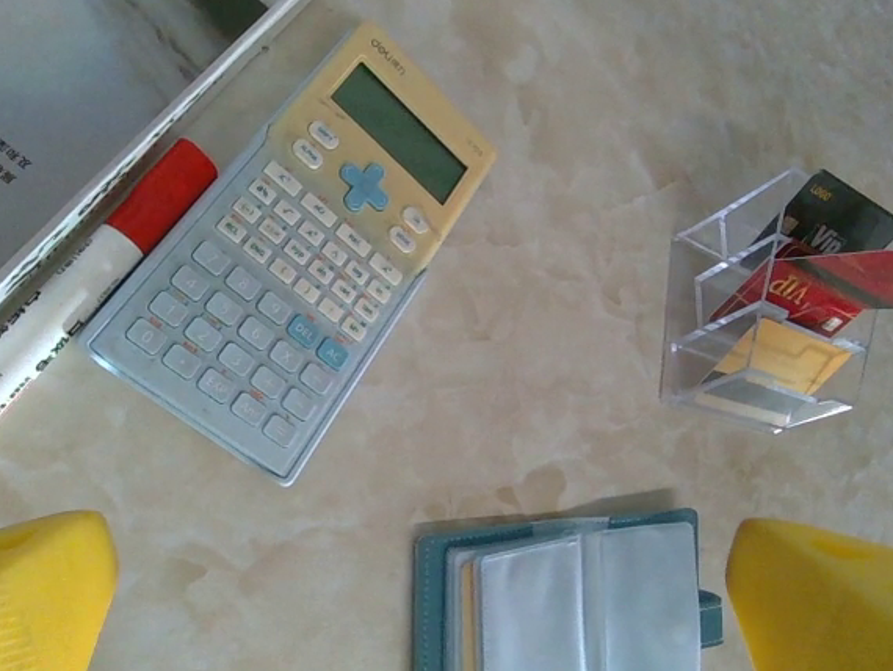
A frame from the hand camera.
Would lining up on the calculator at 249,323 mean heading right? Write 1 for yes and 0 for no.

0

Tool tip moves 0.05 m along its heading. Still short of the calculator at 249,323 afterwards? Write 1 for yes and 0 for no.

1

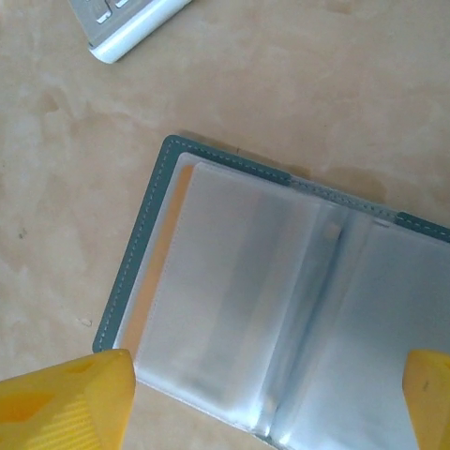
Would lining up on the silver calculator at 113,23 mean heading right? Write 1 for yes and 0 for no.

0

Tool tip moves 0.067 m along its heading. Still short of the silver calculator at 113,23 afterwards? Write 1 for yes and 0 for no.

1

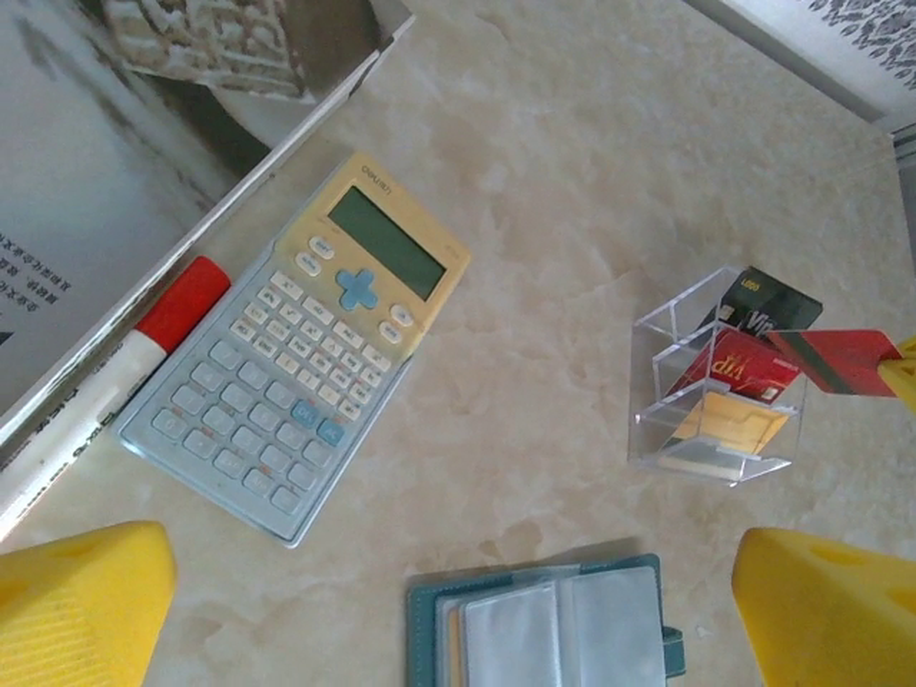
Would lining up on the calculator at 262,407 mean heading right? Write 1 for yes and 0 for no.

0

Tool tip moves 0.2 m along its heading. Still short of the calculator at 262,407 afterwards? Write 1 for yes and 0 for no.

0

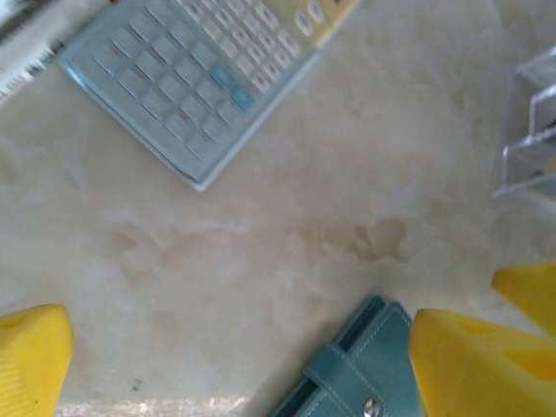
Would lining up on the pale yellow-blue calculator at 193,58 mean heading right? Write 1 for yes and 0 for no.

0

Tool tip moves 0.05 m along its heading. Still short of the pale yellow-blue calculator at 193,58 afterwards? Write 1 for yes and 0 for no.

1

